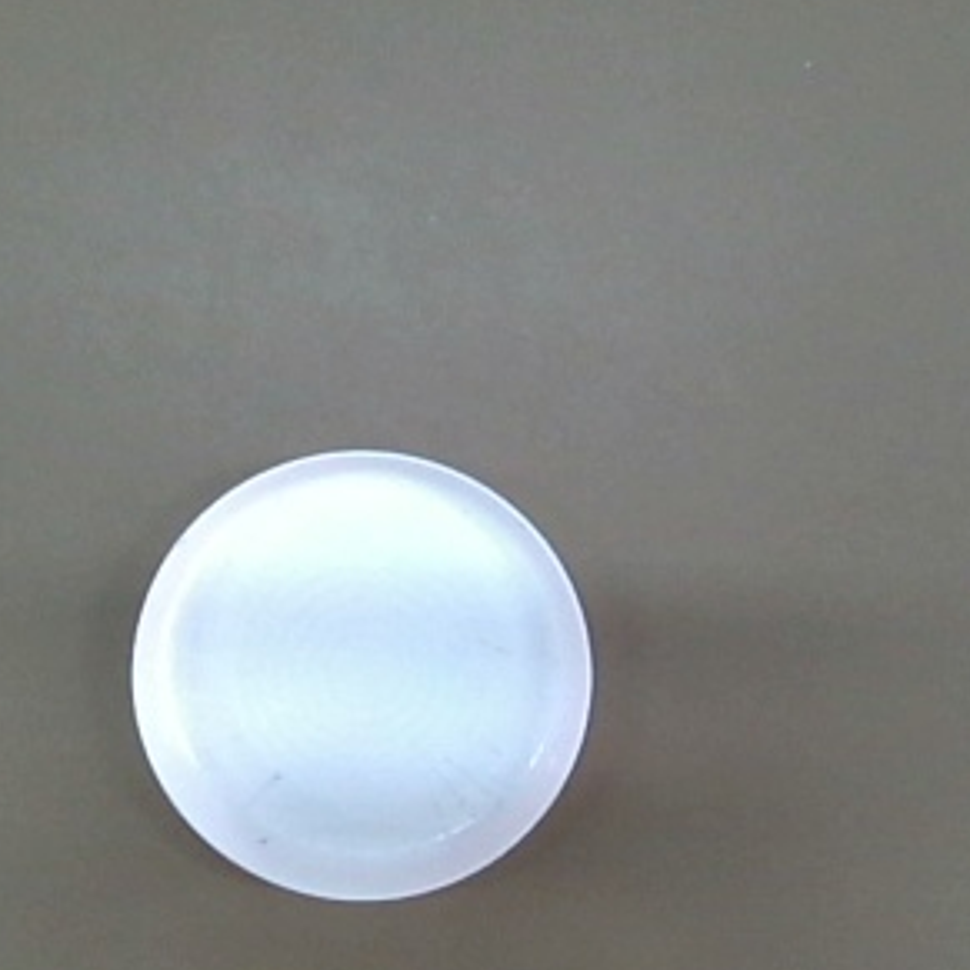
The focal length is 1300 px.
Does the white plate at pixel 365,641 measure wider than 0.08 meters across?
Yes.

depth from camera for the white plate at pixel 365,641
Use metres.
0.532 meters.

